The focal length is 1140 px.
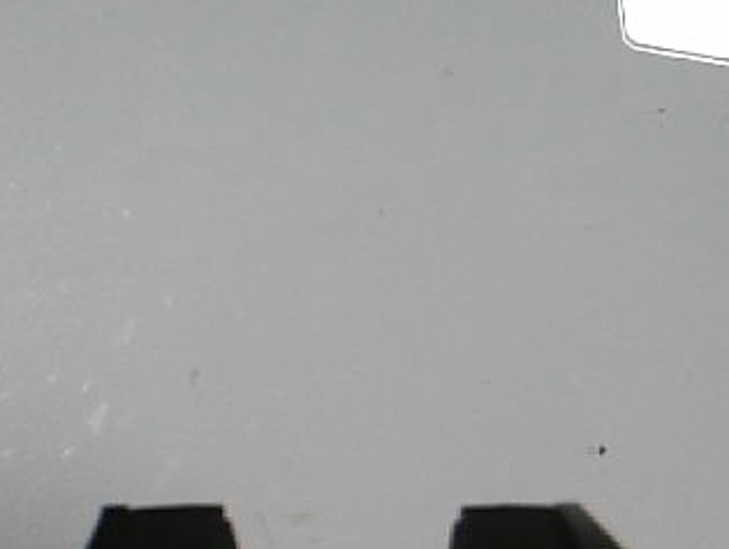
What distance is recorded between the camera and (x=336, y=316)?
0.424m

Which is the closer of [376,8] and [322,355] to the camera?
[322,355]

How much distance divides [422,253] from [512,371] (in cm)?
5.8

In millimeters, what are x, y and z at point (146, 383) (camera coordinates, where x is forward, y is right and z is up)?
(394, -76, -38)

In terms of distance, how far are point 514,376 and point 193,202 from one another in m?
0.139

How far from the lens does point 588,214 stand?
0.474 metres

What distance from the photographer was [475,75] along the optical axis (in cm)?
50.2

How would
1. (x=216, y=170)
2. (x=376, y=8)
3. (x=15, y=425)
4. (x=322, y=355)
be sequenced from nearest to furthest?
1. (x=15, y=425)
2. (x=322, y=355)
3. (x=216, y=170)
4. (x=376, y=8)

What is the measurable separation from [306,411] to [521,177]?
14.5 centimetres

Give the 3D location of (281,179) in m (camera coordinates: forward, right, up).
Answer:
(0.451, -0.033, 0.038)

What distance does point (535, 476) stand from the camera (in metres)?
0.407

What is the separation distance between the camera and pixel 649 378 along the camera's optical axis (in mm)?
439

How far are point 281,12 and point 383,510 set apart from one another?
0.228 meters

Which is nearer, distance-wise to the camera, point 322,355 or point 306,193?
point 322,355

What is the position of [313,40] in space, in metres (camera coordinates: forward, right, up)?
(0.493, -0.022, 0.101)

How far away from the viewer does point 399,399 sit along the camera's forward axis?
0.411m

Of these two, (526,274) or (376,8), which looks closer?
(526,274)

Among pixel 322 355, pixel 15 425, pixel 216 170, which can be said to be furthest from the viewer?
pixel 216 170

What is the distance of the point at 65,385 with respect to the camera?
0.387 meters

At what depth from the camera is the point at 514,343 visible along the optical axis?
17.08 inches

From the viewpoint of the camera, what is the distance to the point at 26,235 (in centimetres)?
41.4

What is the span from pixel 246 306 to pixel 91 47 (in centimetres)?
13.5

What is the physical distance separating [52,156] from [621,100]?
24.8cm
